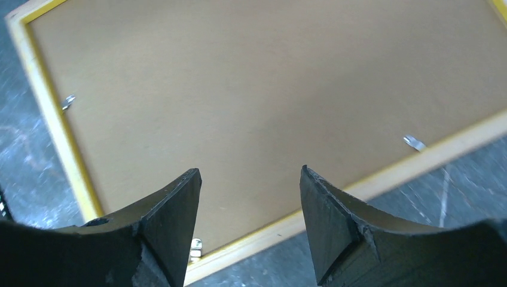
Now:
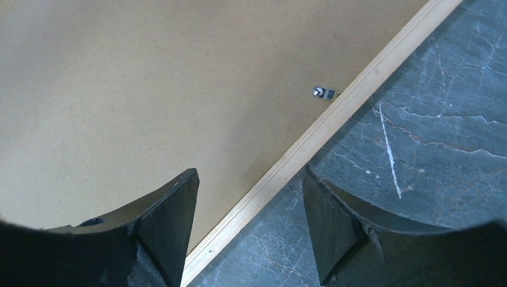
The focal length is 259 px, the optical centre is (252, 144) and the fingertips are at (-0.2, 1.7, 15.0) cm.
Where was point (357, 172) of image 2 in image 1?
[412, 211]
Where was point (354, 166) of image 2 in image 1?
[412, 205]
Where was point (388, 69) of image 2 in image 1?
[471, 143]
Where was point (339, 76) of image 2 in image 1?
[429, 134]
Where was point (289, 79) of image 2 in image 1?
[387, 121]
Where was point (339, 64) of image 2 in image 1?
[432, 125]
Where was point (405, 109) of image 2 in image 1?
[467, 176]
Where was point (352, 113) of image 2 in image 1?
[428, 165]
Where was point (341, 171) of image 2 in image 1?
[400, 206]
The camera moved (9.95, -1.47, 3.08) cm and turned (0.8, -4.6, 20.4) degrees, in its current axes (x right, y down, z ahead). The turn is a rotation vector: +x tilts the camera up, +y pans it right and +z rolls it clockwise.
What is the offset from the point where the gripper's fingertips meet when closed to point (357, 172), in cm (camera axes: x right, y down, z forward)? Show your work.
Same point in image 1: (412, 211)
Lens distortion: small
With the camera's turn undone = (412, 211) rotated by (-0.8, 4.6, -20.4) degrees = (458, 151)
Disparity in x = 458 - 357 = 101 px
Pixels from centre = 458 - 252 = 206 px
Depth = (focal length · move right - pixels from centre · move ahead) / disparity = (259 · 9.95 - 206 · 3.08) / 101 = (2577.05 - 634.48) / 101 = 1942.57 / 101 = 19.2 cm
Right of the camera = (x - centre x) · depth / focal length = (357 - 252) · 19.2 / 259 = 7.8 cm
Down from the camera = (y - centre y) · depth / focal length = (172 - 144) · 19.2 / 259 = 2.1 cm
Offset = (right, down, depth) - fingertips = (7.8, 2.1, 19.2) - (-0.2, 1.7, 15.0) = (8.0, 0.4, 4.2) cm
Between the fingers? no
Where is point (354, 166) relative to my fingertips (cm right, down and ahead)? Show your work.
Same point in image 1: (412, 205)
Lens distortion: small
With the camera's turn undone = (412, 205) rotated by (-0.8, 4.6, -20.4) degrees = (455, 145)
Disparity in x = 455 - 354 = 101 px
Pixels from centre = 455 - 252 = 203 px
Depth = (focal length · move right - pixels from centre · move ahead) / disparity = (259 · 9.95 - 203 · 3.08) / 101 = (2577.05 - 625.24) / 101 = 1951.81 / 101 = 19.3 cm
Right of the camera = (x - centre x) · depth / focal length = (354 - 252) · 19.3 / 259 = 7.6 cm
Down from the camera = (y - centre y) · depth / focal length = (166 - 144) · 19.3 / 259 = 1.6 cm
Offset = (right, down, depth) - fingertips = (7.6, 1.6, 19.3) - (-0.2, 1.7, 15.0) = (7.8, -0.1, 4.3) cm
Between the fingers? no
